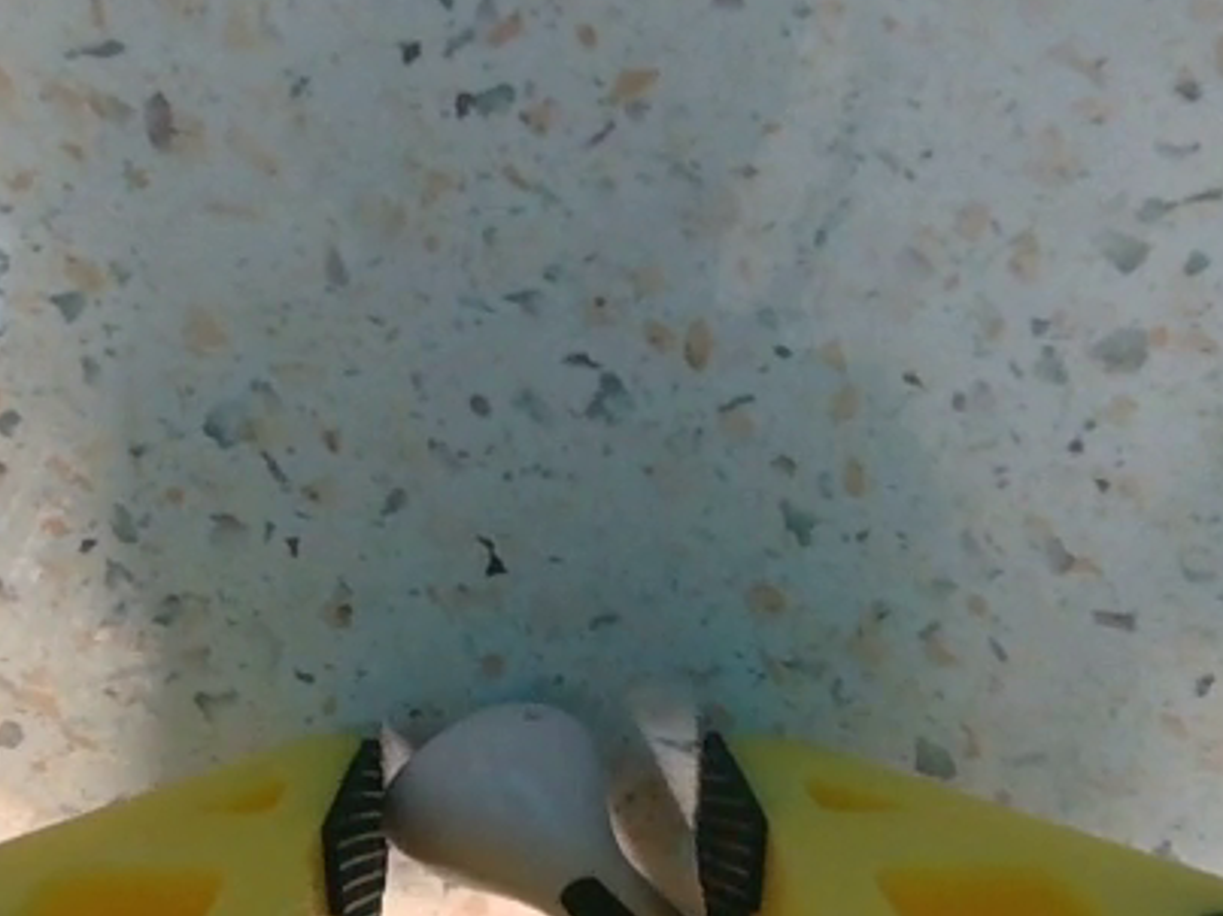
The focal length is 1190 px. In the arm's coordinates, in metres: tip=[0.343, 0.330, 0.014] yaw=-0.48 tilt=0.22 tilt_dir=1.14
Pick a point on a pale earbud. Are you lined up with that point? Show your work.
Pale earbud: pixel (502, 802)
Going straight down, the gripper lands at: (541, 792)
Error right in the image ≈ -0.002 m
Error up in the image ≈ 0.004 m
Image right, in the arm's axes = (cos(yaw), sin(yaw)) = (cos(-0.48), sin(-0.48)) = (0.887, -0.462)
Image up, in the arm's axes = (-sin(yaw), cos(yaw)) = (0.462, 0.887)
Move = error right × image right + error up × image up = -0.002 × (0.887, -0.462) + 0.004 × (0.462, 0.887) = (0.000, 0.004) m
New position = tip + move = (0.343, 0.330) + (0.000, 0.004) = (0.343, 0.334) m
Distance to move = √(0.000² + 0.004²) = 0.004 m
Lined up (within 0.02 m)? 0.004 < 0.02, so yes
